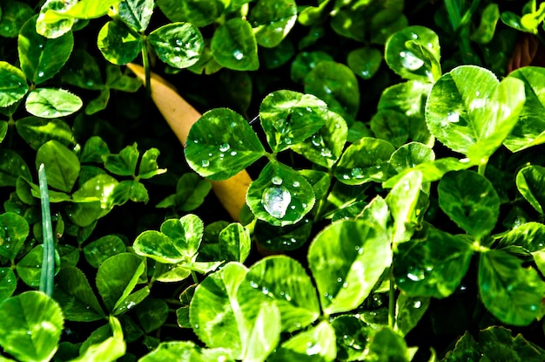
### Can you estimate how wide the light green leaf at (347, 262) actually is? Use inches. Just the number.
0.6

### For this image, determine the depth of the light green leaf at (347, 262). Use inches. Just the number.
7.2

